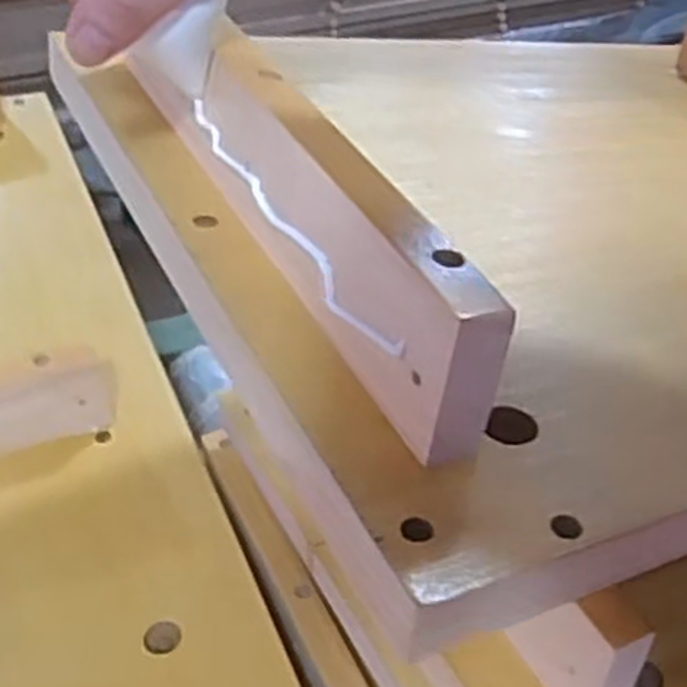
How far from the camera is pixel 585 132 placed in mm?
528

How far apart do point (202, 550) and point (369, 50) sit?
0.314 m

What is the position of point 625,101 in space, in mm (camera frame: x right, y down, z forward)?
(180, -155, 578)

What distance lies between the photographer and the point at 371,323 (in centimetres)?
29.8

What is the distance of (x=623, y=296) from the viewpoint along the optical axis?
0.382 meters

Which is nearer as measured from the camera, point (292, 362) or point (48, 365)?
point (292, 362)

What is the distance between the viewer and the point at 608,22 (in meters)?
1.517

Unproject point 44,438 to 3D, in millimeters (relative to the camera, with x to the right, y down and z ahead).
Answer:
(-180, 59, 618)

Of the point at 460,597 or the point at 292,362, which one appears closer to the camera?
the point at 460,597

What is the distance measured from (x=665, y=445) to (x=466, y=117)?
268 mm

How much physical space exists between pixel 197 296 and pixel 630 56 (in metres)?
0.437

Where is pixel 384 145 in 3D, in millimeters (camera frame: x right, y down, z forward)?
(22, -99, 471)

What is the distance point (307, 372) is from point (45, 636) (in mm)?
295

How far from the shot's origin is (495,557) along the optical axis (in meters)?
0.256

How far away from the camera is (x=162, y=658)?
51.6 centimetres

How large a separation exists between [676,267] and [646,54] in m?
0.323

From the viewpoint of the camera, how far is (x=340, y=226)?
0.308 metres

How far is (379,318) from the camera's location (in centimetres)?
29.2

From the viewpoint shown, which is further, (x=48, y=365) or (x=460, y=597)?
(x=48, y=365)

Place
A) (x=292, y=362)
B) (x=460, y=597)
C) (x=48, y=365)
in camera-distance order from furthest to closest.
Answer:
(x=48, y=365) → (x=292, y=362) → (x=460, y=597)

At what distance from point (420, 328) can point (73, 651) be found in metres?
0.342

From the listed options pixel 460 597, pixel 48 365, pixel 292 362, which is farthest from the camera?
pixel 48 365

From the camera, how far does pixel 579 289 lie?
0.383 m
